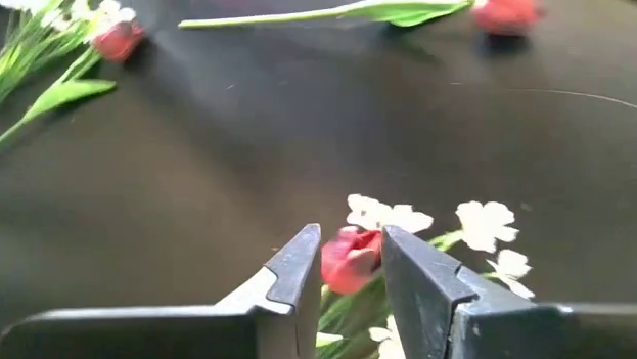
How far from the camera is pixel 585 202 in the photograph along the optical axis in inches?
8.51

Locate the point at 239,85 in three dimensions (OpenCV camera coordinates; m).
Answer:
(-0.074, -0.089, 0.314)

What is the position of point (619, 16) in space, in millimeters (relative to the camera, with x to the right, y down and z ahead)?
(221, -120, 237)

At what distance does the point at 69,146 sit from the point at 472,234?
40.1 cm

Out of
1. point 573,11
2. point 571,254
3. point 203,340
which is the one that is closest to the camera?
point 203,340

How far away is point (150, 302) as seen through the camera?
0.936 ft

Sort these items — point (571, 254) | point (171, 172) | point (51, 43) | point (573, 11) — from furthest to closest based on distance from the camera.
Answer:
point (51, 43) → point (171, 172) → point (573, 11) → point (571, 254)

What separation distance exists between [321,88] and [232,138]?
9.2cm

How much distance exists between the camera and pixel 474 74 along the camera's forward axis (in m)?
0.256

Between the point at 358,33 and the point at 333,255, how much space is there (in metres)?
0.197

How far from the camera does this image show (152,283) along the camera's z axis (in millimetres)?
289

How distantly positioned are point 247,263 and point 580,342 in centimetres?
25.5

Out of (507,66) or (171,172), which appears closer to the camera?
(507,66)

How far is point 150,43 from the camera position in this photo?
359 millimetres

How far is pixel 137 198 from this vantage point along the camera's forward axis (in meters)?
0.315

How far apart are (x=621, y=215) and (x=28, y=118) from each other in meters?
0.542

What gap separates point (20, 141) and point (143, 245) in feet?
0.716

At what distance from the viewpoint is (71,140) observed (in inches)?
14.03

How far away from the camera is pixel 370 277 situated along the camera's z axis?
0.220 meters

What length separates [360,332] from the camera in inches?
9.13

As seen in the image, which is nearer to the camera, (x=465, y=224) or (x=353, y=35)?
(x=465, y=224)

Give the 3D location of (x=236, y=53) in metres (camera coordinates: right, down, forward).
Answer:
(-0.080, -0.122, 0.324)
